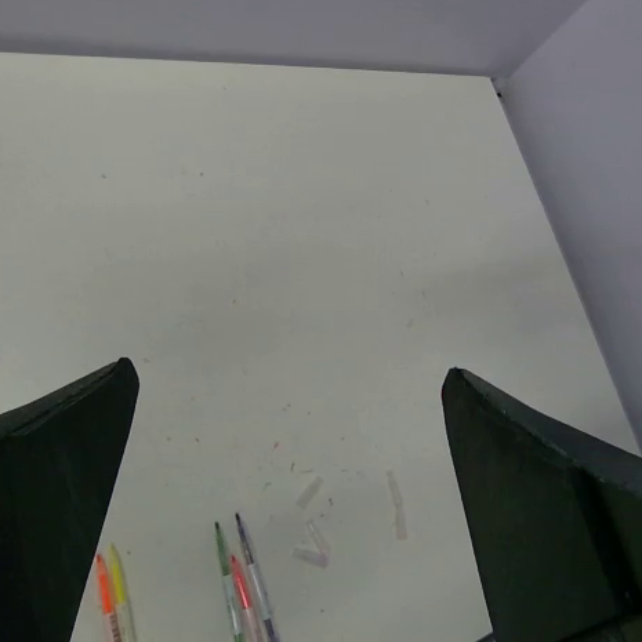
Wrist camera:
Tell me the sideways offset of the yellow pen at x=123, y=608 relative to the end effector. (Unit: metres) Left by 0.146 m.
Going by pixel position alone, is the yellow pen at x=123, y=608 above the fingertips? No.
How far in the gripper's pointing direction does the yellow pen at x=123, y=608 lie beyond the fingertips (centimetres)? Approximately 0.9 cm.
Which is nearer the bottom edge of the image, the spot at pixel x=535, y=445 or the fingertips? The spot at pixel x=535, y=445.
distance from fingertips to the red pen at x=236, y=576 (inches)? Approximately 15.7 in.
